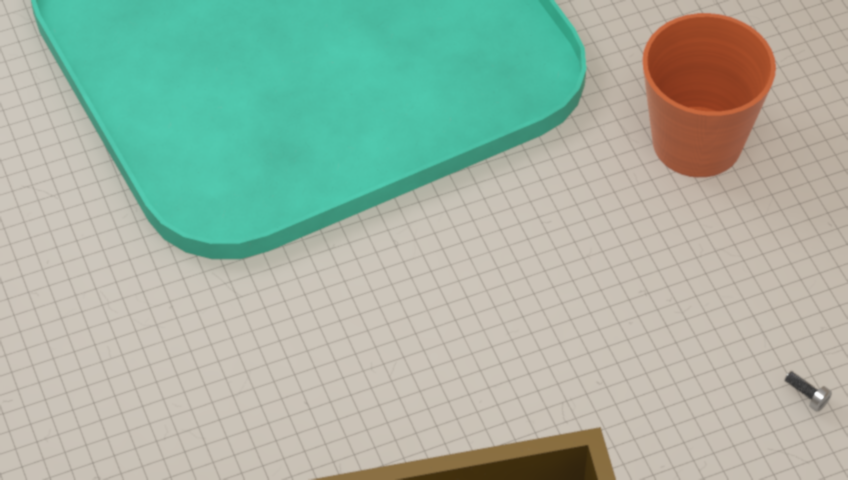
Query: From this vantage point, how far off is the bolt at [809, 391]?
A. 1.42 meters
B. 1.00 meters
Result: A.
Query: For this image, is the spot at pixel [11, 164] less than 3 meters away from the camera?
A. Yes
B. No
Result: A.
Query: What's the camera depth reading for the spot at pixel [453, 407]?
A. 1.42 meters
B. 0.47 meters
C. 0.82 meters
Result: A.
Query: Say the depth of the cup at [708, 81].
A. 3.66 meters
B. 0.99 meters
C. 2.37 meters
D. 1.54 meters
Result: D.
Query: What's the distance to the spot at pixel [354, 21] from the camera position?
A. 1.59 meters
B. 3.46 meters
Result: A.
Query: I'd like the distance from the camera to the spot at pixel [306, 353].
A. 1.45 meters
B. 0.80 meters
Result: A.
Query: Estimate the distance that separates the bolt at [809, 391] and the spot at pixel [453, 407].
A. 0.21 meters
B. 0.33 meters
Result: A.
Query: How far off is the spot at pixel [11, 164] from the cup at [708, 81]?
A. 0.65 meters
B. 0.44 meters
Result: B.
